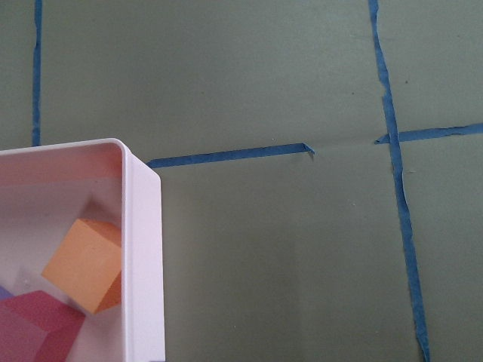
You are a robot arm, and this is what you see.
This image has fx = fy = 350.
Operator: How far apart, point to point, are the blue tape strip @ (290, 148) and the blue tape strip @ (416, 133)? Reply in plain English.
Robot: Somewhere around 12.8 cm.
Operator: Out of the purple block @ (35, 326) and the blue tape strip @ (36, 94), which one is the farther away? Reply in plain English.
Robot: The blue tape strip is farther.
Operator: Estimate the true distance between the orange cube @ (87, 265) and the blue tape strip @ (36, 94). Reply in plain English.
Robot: They're about 23.5 cm apart.
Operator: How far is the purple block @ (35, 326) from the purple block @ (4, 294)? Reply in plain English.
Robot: Somewhere around 9.5 cm.
